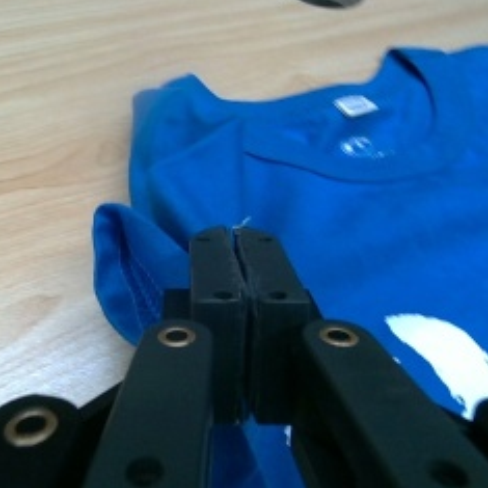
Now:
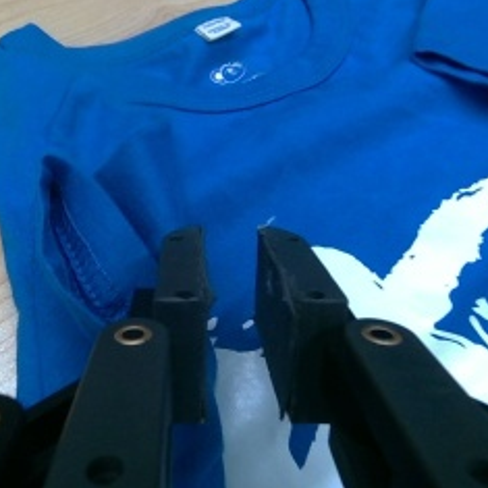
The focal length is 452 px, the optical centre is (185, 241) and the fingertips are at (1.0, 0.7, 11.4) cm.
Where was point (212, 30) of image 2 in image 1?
[352, 107]
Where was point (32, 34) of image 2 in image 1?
[190, 82]
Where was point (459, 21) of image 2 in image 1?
out of view
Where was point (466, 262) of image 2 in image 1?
out of view
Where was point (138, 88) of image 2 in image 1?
[279, 147]
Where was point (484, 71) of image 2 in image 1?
out of view
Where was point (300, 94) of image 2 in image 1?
[423, 177]
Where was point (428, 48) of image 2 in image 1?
out of view
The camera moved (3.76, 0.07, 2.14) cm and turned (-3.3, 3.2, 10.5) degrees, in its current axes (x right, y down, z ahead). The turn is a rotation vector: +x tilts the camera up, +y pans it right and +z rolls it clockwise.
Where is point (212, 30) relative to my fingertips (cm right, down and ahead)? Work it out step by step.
In image 1: (352, 107)
Lens distortion: small
Corrected for the turn = (352, 107) rotated by (3.3, -3.2, -10.5) degrees = (298, 55)
Shift in x = 298 - 212 = 86 px
Pixels from centre = 298 - 185 = 113 px
Depth = (focal length * move right - pixels from centre * move ahead) / shift = (452 * 3.76 - 113 * 2.14) / 86 = (1699.52 - 241.82) / 86 = 1457.7 / 86 = 16.9 cm
Right of the camera = (x - centre x) * depth / focal length = (212 - 185) * 16.9 / 452 = 1.0 cm
Down from the camera = (y - centre y) * depth / focal length = (30 - 241) * 16.9 / 452 = -7.9 cm
From the fingertips = (right, down, depth) - fingertips = (1.0, -7.9, 16.9) - (1.0, 0.7, 11.4) = (0.0, -8.6, 5.5) cm
Is that point where the fingertips would close? no
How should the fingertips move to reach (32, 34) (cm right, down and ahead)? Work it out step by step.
In image 1: (190, 82)
Lens distortion: small
Corrected for the turn = (190, 82) rotated by (3.3, -3.2, -10.5) degrees = (132, 56)
Shift in x = 132 - 32 = 100 px
Pixels from centre = 132 - 185 = -53 px
Depth = (focal length * move right - pixels from centre * move ahead) / shift = (452 * 3.76 - (-53) * 2.14) / 100 = (1699.52 - (-113.42)) / 100 = 1812.94 / 100 = 18.1 cm
Right of the camera = (x - centre x) * depth / focal length = (32 - 185) * 18.1 / 452 = -6.1 cm
Down from the camera = (y - centre y) * depth / focal length = (34 - 241) * 18.1 / 452 = -8.3 cm
From the fingertips = (right, down, depth) - fingertips = (-6.1, -8.3, 18.1) - (1.0, 0.7, 11.4) = (-7.1, -9.0, 6.7) cm
Is that point where the fingertips would close? no
